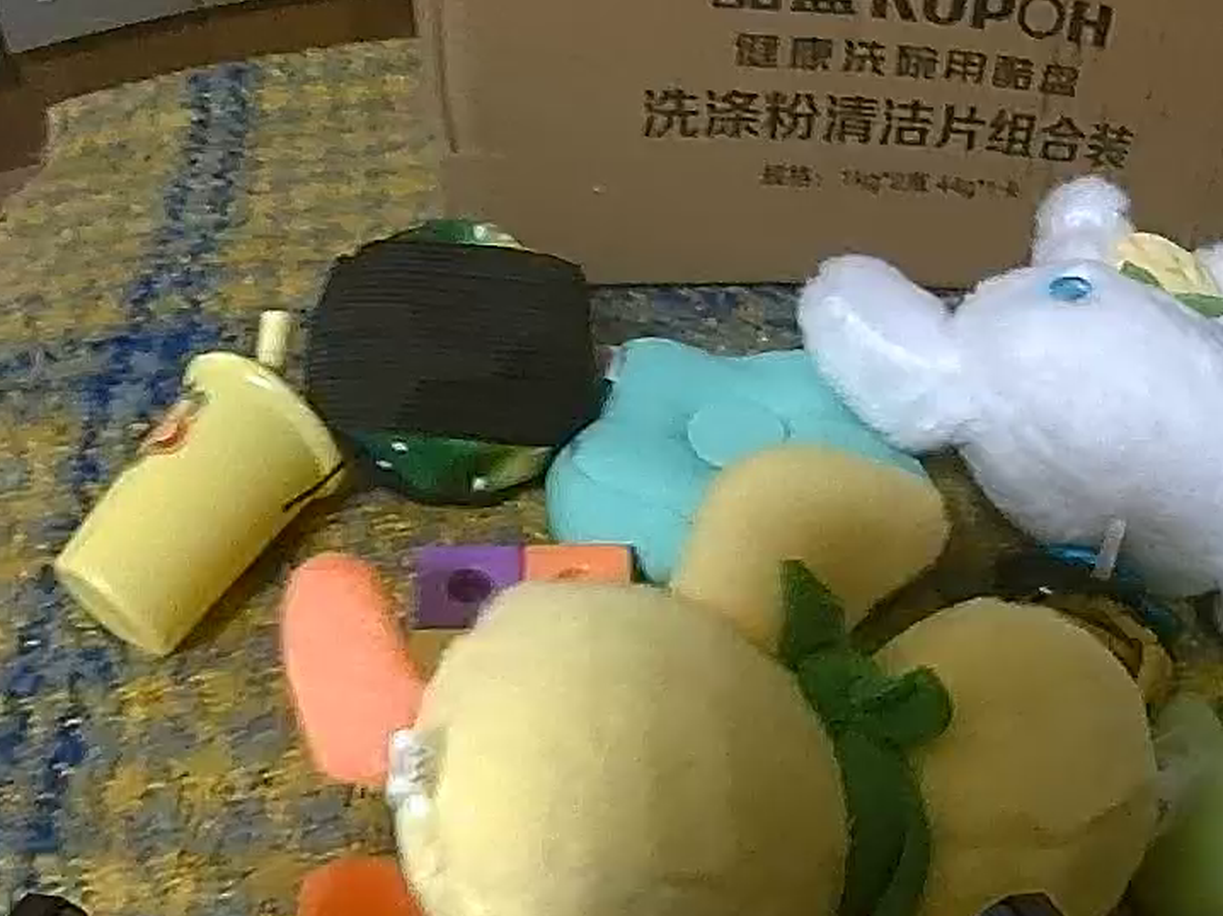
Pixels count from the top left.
the teal plush at 682,414 distance from the cardboard box at 748,7 ... 10.0 centimetres
nearer the camera, the yellow toy cup or the white plush at 1089,399 ... the white plush
